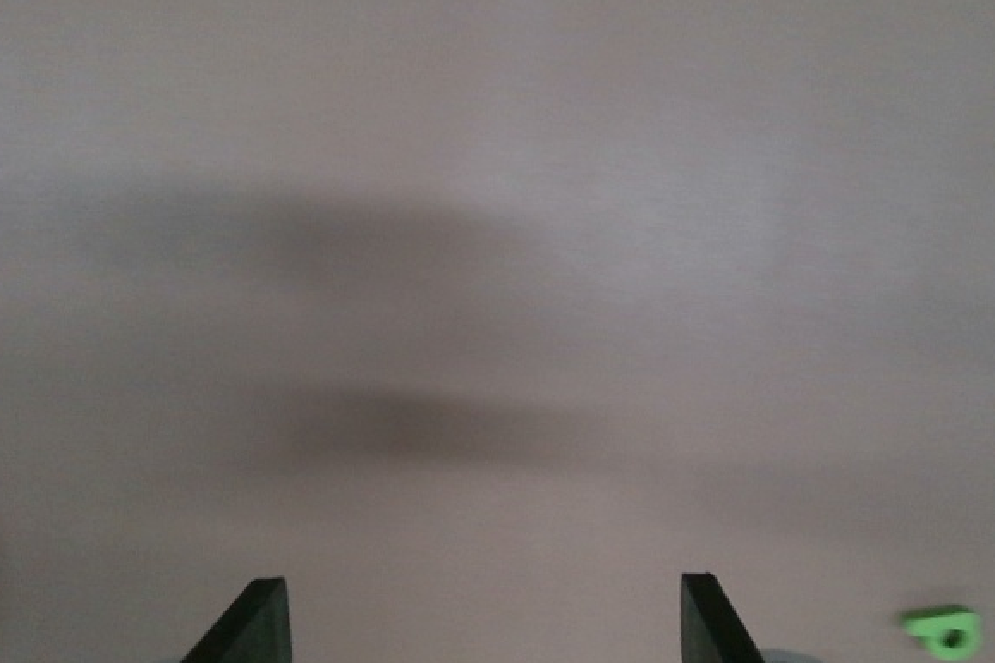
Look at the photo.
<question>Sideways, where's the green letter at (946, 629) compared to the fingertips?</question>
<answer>21.0 cm right</answer>
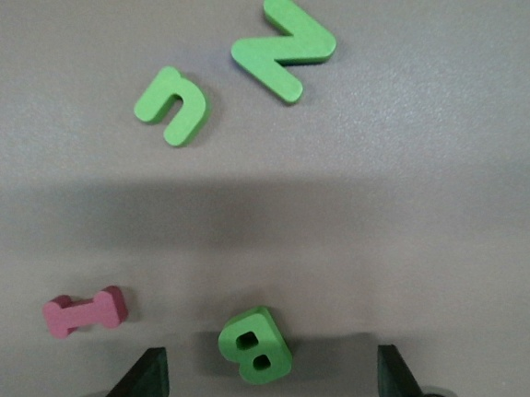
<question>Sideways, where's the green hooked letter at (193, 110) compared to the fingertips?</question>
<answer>2.9 cm left</answer>
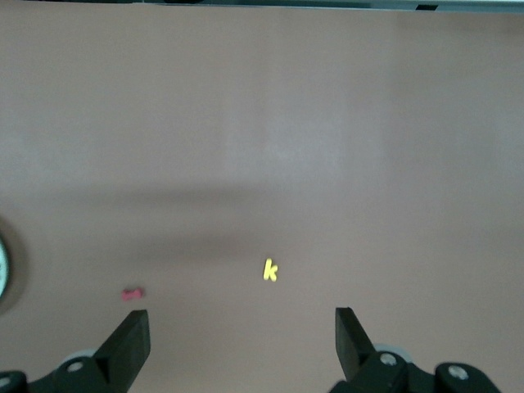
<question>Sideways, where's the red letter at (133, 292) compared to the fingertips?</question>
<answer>20.0 cm left</answer>
